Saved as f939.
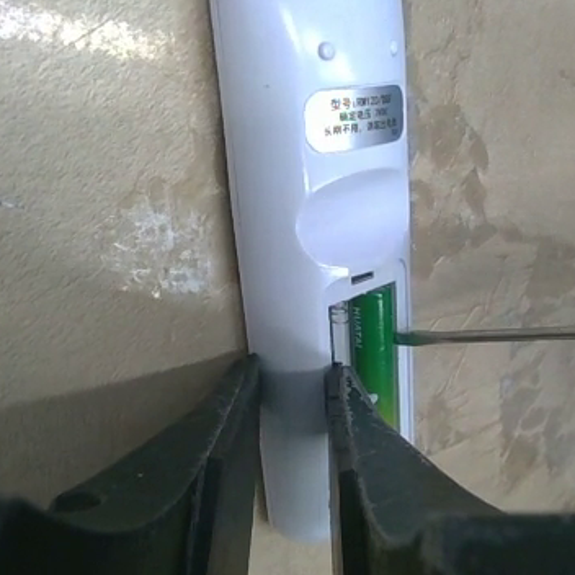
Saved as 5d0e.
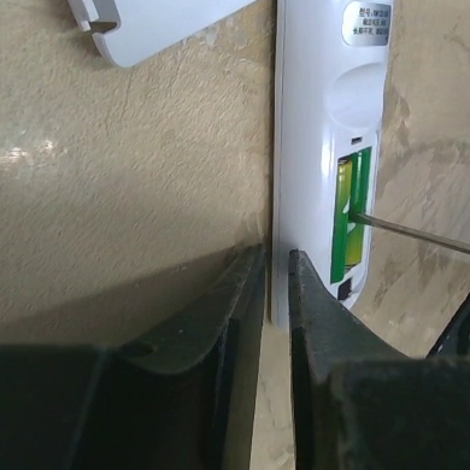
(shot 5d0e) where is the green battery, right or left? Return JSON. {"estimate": "right"}
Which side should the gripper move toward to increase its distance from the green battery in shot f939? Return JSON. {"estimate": "left"}
